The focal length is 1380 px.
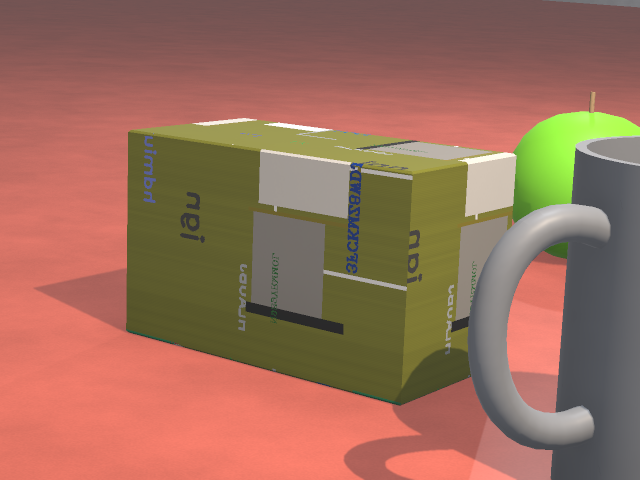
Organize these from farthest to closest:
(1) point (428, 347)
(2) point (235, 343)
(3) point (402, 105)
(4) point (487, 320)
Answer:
(3) point (402, 105) → (2) point (235, 343) → (1) point (428, 347) → (4) point (487, 320)

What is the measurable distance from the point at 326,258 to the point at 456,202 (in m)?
0.047

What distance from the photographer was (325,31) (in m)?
2.695

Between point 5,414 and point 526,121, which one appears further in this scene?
point 526,121

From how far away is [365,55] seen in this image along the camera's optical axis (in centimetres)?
207.6

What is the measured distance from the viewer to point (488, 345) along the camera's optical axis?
348 mm

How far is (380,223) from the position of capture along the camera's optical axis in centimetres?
44.8

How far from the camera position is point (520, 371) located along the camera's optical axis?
49.8cm

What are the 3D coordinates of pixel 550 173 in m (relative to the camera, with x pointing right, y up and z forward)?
(0.109, 0.032, 0.655)

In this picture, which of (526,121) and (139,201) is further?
(526,121)

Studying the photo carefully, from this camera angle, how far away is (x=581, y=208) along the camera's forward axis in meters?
0.354

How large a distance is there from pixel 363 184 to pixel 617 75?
149.7cm

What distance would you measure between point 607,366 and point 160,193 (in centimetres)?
20.4

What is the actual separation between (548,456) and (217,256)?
145mm

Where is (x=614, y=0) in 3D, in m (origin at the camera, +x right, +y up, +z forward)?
(1.135, 0.923, 5.324)

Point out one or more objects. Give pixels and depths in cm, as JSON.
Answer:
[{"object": "box", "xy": [313, 250], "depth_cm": 46.6}]

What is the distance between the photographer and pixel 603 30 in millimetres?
3197

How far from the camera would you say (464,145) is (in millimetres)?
1104
